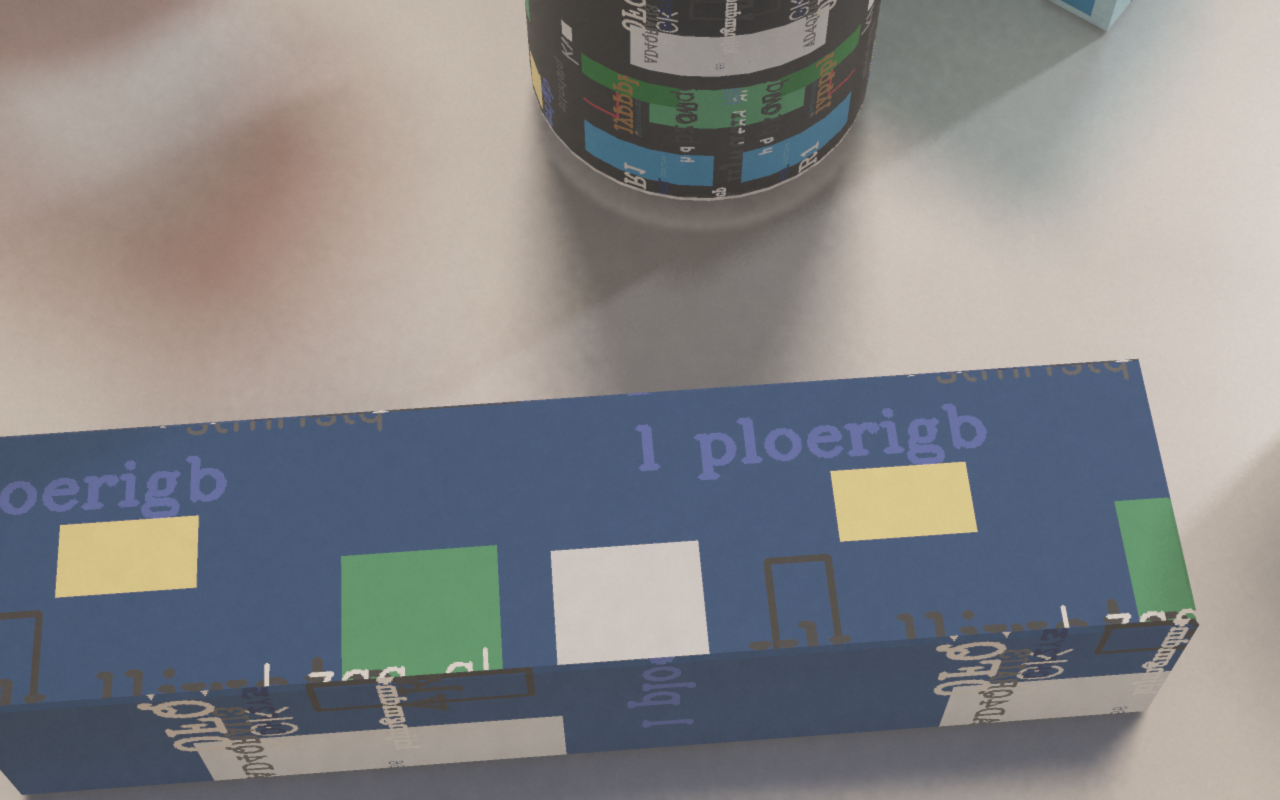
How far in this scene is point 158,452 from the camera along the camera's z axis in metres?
0.31

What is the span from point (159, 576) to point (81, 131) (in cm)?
12.3

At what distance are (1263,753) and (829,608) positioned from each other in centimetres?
8.3

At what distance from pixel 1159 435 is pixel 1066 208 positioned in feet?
0.16

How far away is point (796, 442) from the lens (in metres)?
0.31

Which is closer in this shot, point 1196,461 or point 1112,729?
point 1112,729

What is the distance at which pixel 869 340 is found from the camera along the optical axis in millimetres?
367

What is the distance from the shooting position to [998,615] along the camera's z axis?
0.30 meters

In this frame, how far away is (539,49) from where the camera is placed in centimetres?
36.8

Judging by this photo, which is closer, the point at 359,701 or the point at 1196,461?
the point at 359,701

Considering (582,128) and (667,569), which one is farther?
(582,128)

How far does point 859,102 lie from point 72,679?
0.18 meters

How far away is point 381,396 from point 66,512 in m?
0.07

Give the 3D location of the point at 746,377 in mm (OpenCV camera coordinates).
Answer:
(19, -4, 363)

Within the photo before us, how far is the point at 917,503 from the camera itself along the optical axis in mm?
309

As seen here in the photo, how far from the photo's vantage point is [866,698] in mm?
316

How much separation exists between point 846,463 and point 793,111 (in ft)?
0.26

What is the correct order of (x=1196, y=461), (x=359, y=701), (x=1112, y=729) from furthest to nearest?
(x=1196, y=461) > (x=1112, y=729) > (x=359, y=701)

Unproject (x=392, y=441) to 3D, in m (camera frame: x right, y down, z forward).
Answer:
(-0.039, 0.006, 0.314)

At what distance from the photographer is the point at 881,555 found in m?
0.30

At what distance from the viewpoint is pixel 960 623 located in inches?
11.77

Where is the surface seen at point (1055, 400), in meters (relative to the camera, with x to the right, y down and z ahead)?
(0.065, 0.000, 0.317)

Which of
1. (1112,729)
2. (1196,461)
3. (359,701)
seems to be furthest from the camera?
(1196,461)
